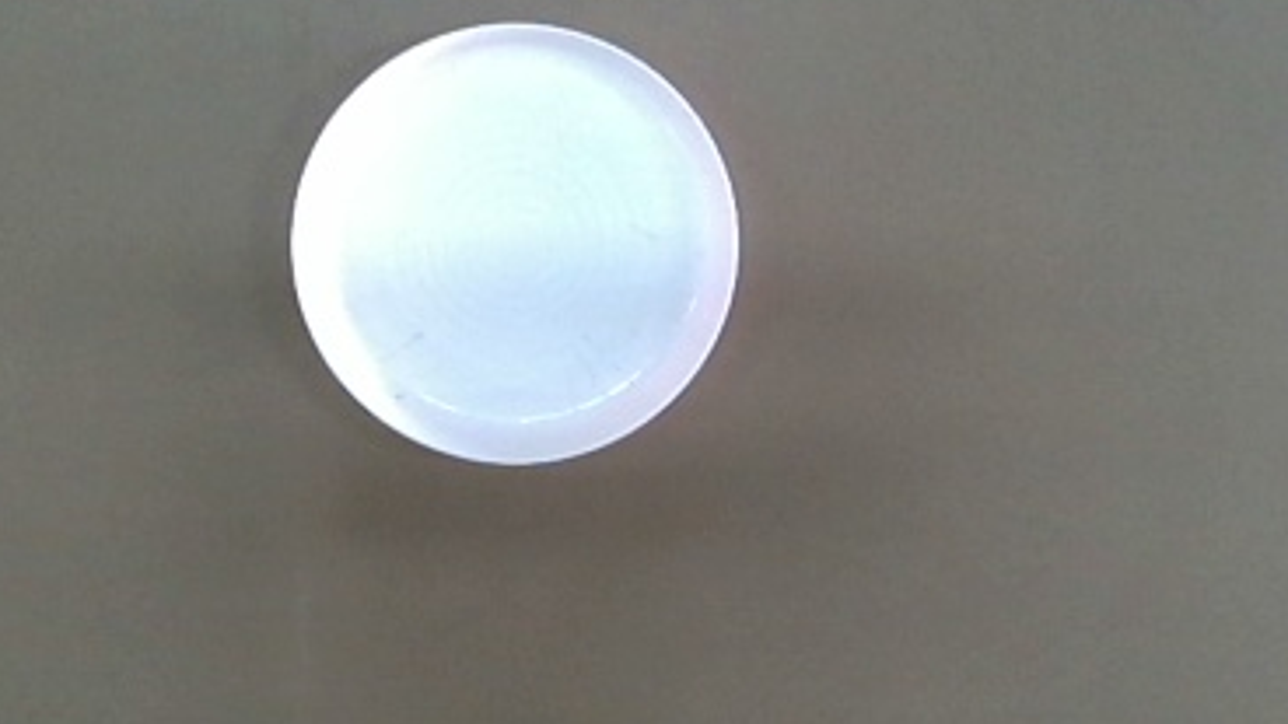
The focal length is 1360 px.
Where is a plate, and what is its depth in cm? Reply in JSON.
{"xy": [516, 215], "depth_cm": 57.2}
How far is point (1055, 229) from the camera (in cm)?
58.3
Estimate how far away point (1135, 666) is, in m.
0.624
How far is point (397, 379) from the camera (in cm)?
58.2
